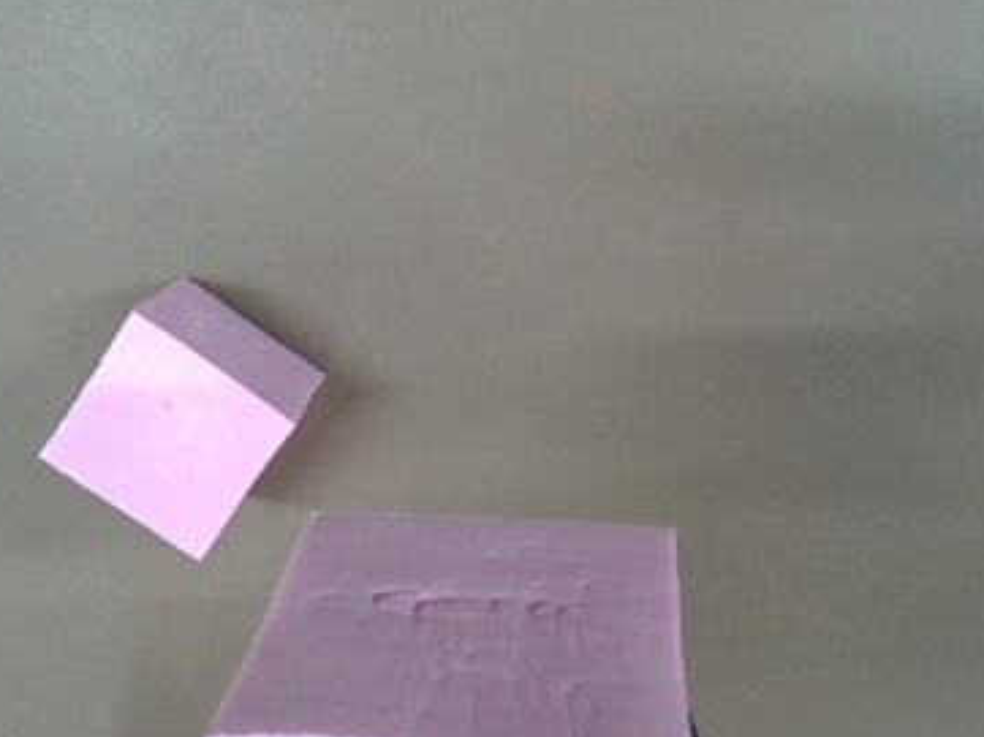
width check, the loose pink block near 183,420 vs 4 inches: is it wider
a. Yes
b. No
b
